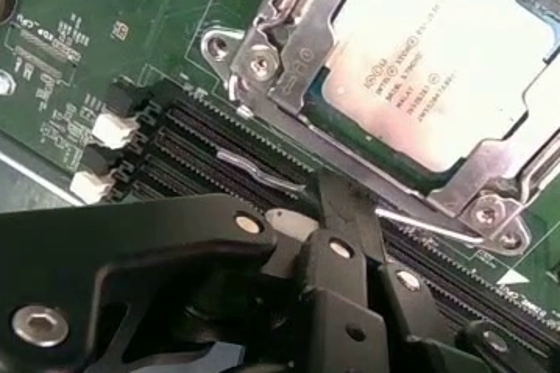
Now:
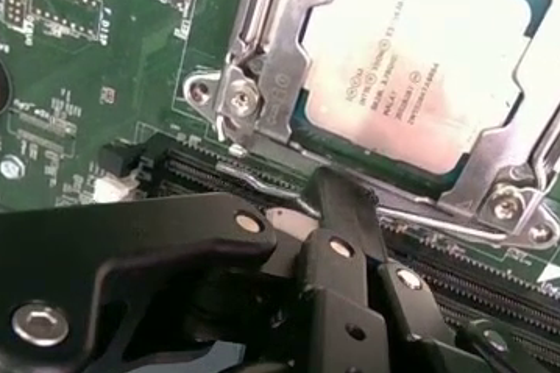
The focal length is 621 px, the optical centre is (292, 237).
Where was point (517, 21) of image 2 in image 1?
[539, 45]
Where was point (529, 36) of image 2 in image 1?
[546, 62]
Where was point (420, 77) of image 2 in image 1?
[438, 79]
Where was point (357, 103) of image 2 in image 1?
[374, 91]
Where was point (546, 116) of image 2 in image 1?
[543, 138]
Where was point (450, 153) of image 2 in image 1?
[448, 155]
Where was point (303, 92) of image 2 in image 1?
[323, 70]
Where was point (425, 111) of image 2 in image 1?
[435, 111]
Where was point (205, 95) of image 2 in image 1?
[221, 52]
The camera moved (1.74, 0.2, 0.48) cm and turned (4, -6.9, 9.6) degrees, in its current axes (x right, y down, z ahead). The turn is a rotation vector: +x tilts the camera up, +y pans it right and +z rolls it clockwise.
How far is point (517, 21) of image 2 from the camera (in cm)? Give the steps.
Match in image 1: (539, 45)
Lens distortion: small
With the camera's turn undone = (539, 45) rotated by (-4, 6.9, -9.6) degrees = (589, 37)
Shift in x = 589 - 517 = 72 px
Pixels from centre = 589 - 292 = 297 px
Depth = (focal length * move right - pixels from centre * move ahead) / shift = (621 * 1.74 - 297 * 0.48) / 72 = (1080.54 - 142.56) / 72 = 937.98 / 72 = 13.0 cm
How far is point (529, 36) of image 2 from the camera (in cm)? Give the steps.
Match in image 1: (546, 62)
Lens distortion: small
With the camera's turn undone = (546, 62) rotated by (-4, 6.9, -9.6) degrees = (600, 52)
Shift in x = 600 - 529 = 71 px
Pixels from centre = 600 - 292 = 308 px
Depth = (focal length * move right - pixels from centre * move ahead) / shift = (621 * 1.74 - 308 * 0.48) / 71 = (1080.54 - 147.84) / 71 = 932.7 / 71 = 13.1 cm
